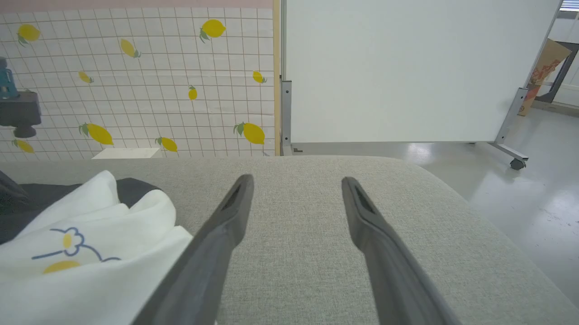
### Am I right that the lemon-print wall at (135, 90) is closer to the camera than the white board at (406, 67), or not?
yes

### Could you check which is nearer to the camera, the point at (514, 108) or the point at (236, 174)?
point at (236, 174)

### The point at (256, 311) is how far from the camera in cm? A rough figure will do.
17

